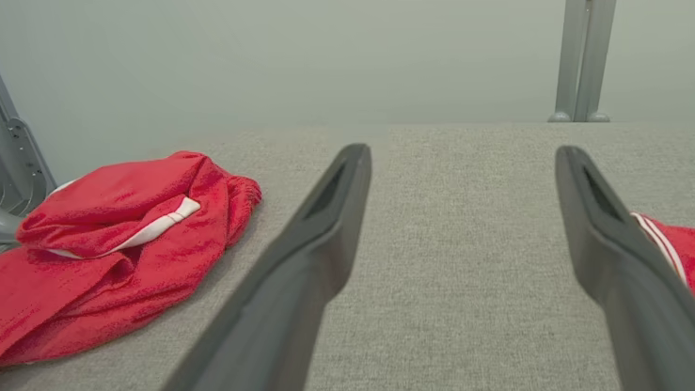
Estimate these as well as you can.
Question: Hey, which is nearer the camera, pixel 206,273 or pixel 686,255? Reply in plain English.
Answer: Pixel 686,255 is closest.

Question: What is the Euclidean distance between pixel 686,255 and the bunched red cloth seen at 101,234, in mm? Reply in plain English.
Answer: Estimated: 342 mm.

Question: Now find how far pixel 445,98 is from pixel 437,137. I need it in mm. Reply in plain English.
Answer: My estimate is 336 mm.

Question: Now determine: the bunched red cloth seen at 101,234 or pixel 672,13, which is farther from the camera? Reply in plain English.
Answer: Pixel 672,13, by depth.

